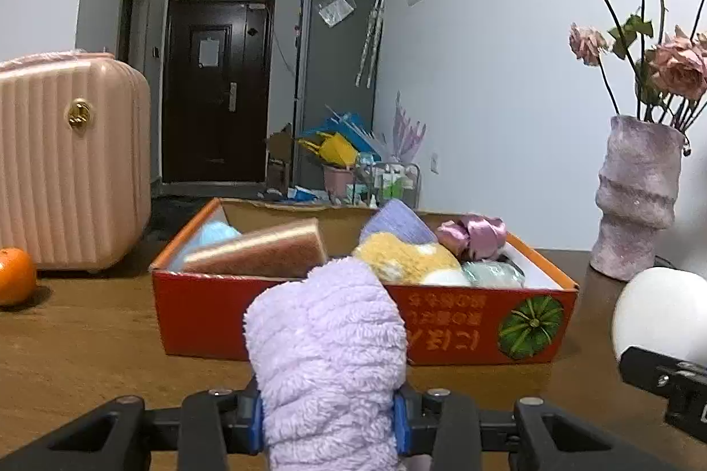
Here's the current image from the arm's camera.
Pulling a string tight with the fluffy lilac plush roll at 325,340 as the anchor and the satin pink bow as the far end, which way does it stretch in the image, right or left?
[1] left [2] right
2
Suppose the satin pink bow and the fluffy lilac plush roll swapped positions. From the camera's view, which side of the satin pink bow would the fluffy lilac plush roll sit on, left or right?
[1] left [2] right
2
Which vertical edge of the picture, right or left, is nearest to the pink suitcase at 34,152?
[1] right [2] left
2
Suppose a half-photo thumbnail must include the part of the pink suitcase at 34,152. Which half, right or left, should it show?
[1] right [2] left
2
If the fluffy lilac plush roll and the satin pink bow were slid sideways until both sat on one line of sight from the camera, which would be hidden behind the other, the satin pink bow or the fluffy lilac plush roll?
[1] the satin pink bow [2] the fluffy lilac plush roll
1
If this photo were flipped upside down, would the fluffy lilac plush roll appear below the satin pink bow?
[1] yes [2] no
2
